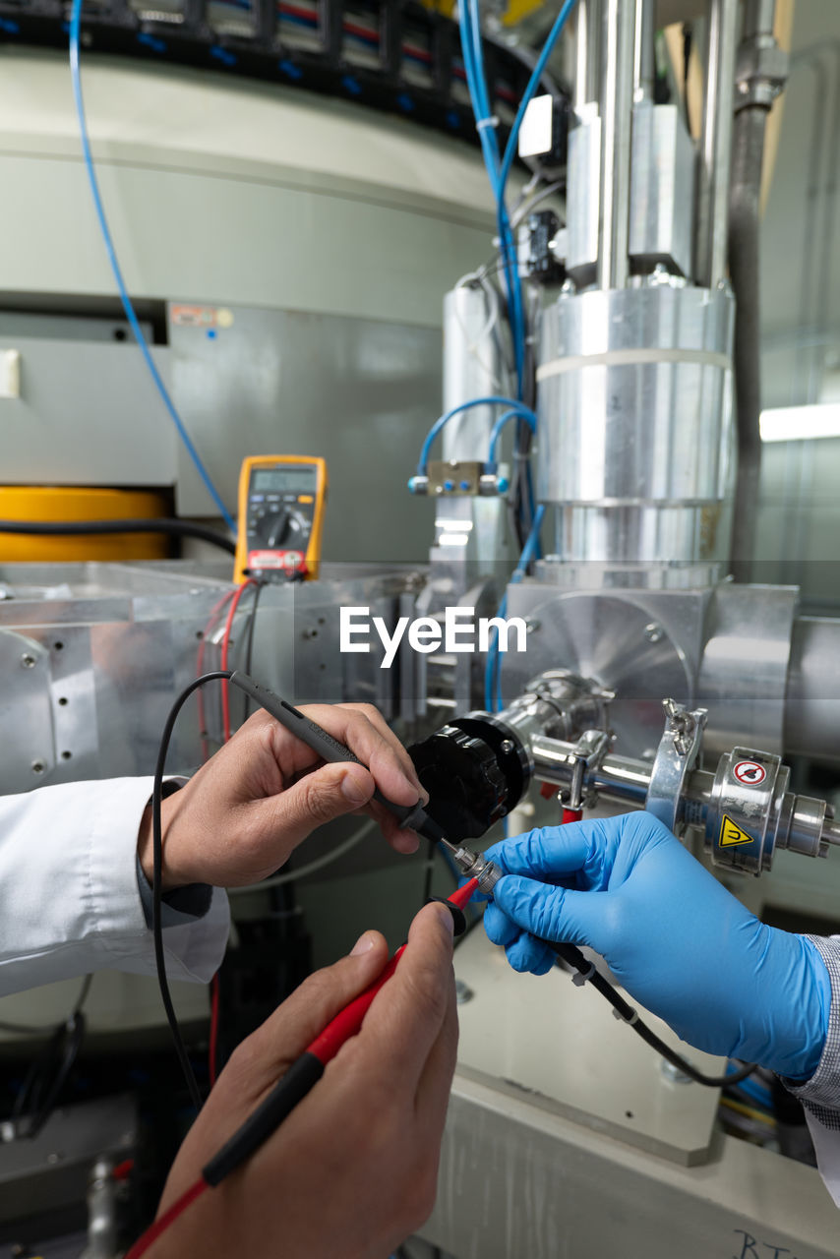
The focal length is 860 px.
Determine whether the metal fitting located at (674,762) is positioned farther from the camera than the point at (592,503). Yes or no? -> No.
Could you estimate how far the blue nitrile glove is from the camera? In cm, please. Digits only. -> 47.3
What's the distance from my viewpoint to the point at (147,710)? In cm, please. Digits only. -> 68.6
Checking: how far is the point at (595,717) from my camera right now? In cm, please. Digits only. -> 67.3
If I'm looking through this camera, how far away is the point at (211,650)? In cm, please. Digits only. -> 70.4
